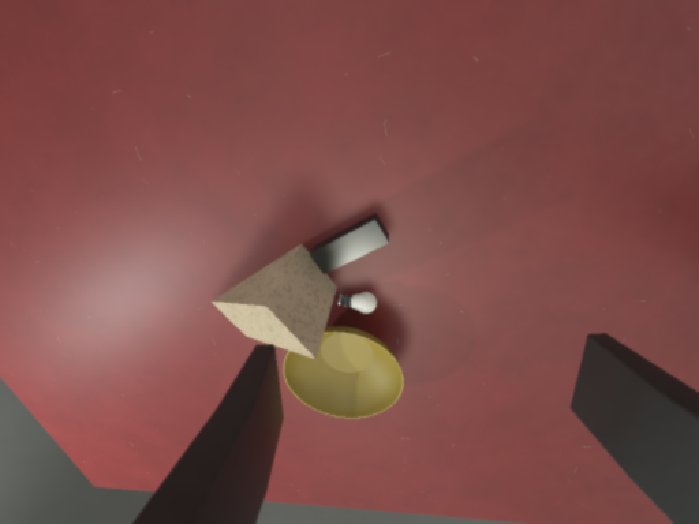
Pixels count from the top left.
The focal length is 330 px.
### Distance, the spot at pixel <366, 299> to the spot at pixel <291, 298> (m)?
0.080

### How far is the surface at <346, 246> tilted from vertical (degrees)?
89

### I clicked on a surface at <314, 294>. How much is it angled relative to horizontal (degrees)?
90

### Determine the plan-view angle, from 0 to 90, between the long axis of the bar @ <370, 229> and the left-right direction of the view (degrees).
32

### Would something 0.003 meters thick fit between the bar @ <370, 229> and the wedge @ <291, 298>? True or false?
true

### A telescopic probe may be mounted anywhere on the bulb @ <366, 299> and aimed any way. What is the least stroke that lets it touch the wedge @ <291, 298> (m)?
0.005

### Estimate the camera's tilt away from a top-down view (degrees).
30

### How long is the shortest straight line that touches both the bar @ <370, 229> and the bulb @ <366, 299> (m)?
0.029

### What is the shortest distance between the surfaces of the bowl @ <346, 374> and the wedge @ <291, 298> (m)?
0.013

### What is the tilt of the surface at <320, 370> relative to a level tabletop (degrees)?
36

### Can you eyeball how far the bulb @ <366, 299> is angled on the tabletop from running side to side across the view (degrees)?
2

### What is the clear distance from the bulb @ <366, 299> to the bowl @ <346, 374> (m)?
0.016

